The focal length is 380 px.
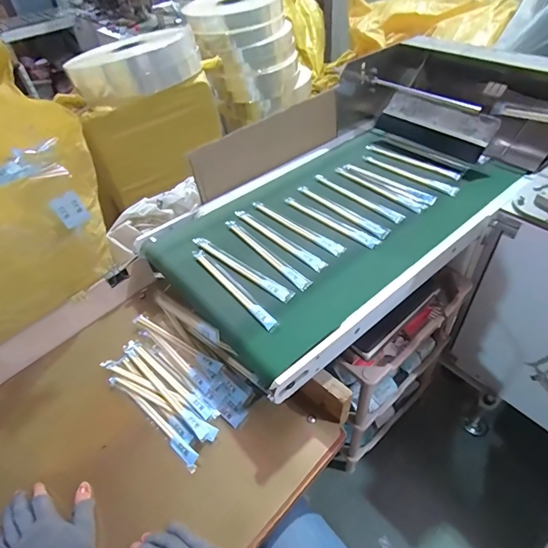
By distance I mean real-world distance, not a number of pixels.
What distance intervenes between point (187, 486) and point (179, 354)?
0.685 feet

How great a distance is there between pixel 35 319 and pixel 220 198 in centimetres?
41.4

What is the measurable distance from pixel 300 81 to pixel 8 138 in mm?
1188

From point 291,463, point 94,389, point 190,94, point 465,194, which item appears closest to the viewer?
point 291,463

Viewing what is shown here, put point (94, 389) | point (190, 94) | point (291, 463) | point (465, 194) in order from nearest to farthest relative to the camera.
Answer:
point (291, 463) → point (94, 389) → point (465, 194) → point (190, 94)

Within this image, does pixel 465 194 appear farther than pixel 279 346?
Yes

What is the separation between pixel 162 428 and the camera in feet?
1.93

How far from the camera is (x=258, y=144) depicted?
32.05 inches

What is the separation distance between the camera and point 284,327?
1.916 ft

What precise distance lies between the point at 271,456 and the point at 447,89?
94.2 cm

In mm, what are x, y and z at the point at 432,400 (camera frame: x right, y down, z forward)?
(437, 349, 1056)

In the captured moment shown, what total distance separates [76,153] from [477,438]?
3.764ft

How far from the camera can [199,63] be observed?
3.867ft

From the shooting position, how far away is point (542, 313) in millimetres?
780

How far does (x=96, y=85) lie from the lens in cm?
105.9

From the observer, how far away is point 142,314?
723mm

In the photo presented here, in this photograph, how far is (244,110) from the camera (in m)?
1.63

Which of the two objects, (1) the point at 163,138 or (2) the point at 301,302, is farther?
(1) the point at 163,138

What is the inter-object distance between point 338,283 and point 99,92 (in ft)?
3.05

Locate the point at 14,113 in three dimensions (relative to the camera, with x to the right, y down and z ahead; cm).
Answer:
(-46.6, -28.8, 68.4)

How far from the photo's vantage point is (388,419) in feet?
3.23

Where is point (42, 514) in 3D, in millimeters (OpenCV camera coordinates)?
(-295, 306, 487)
